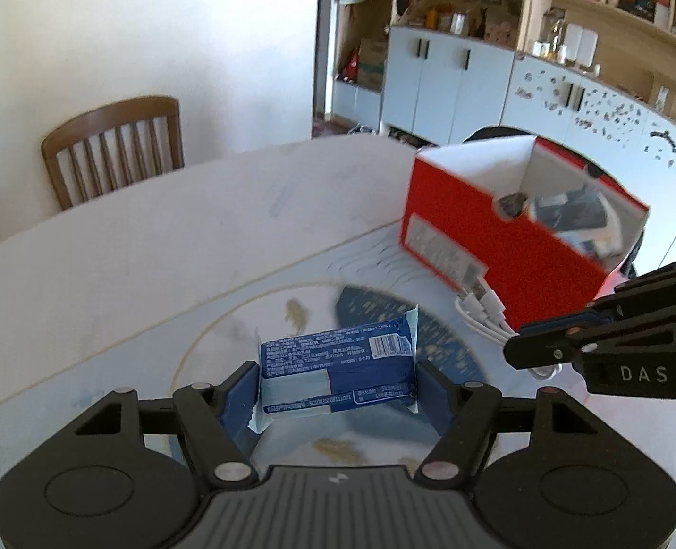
(1) Please report the distance between the lens and the spot at pixel 102,292.
Solution: Close to 30 cm.
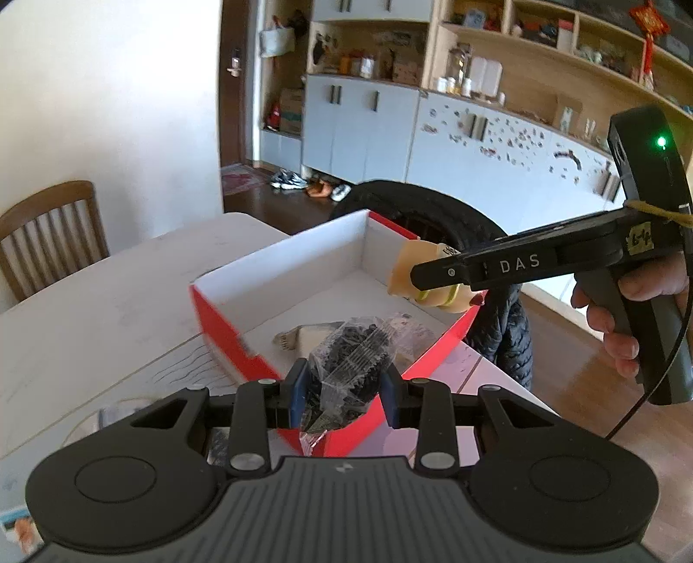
(2) Please report the distance between the lens and the spot at pixel 250,457.
Solution: Close to 6 cm.
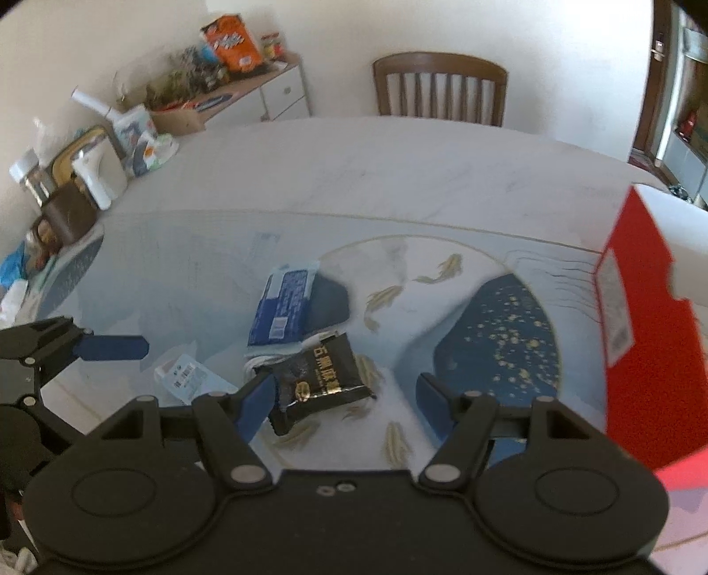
(3) Please report the distance between the lens and the spot at pixel 275,243.
Solution: Close to 34 cm.
